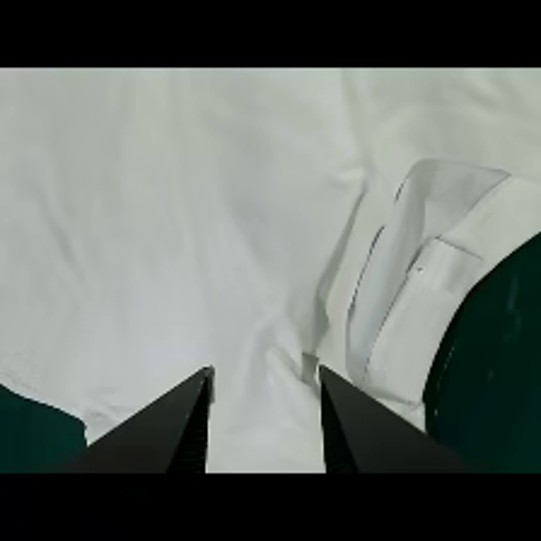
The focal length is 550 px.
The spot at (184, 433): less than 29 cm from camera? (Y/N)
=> Y
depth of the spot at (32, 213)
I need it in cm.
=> 40.1 cm
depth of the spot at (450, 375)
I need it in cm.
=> 32.8 cm
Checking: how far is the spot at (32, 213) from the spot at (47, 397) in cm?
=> 14.3 cm
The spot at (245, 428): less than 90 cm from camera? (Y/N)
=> Y
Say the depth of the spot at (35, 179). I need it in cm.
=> 39.5 cm
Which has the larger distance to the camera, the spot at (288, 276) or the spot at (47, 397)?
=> The spot at (47, 397)
